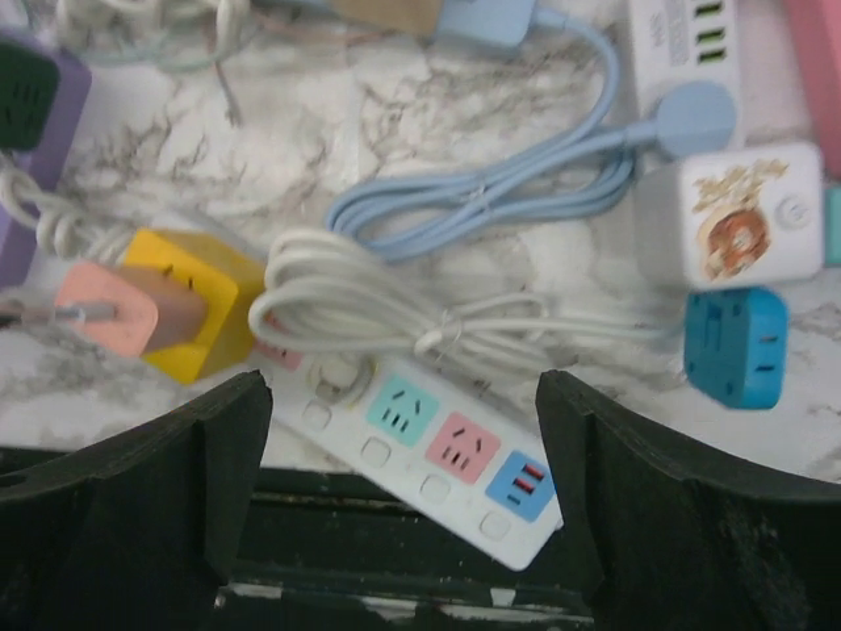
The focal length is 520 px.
(1) Moving the dark green socket block near 28,72 only sideways to close the gap with the pink charger near 821,88, does it go left or right?
Solution: right
(2) Cutting a strip off one side of this photo to lose the yellow adapter plug near 197,259 but keep the dark green socket block near 28,72, which side should I cut, left or right?
Solution: right
(3) Ranking the objects by how close they appear to the image's bottom edge, closest first, does the yellow adapter plug near 197,259 rank above the white power strip near 415,434?
Solution: no
(4) In image pixels, stepping by dx = x of the white power strip near 415,434 minus x of the yellow adapter plug near 197,259 moves you which way, right or left?
Solution: right
(5) Held up as a printed transparency and seen from its reverse side, which side of the white power strip near 415,434 would the pink charger near 821,88 be on, right or left?
Solution: left
(6) If the photo were flipped upside down, which of the yellow adapter plug near 197,259 or the pink charger near 821,88 would end up nearer the bottom edge?
Solution: the pink charger
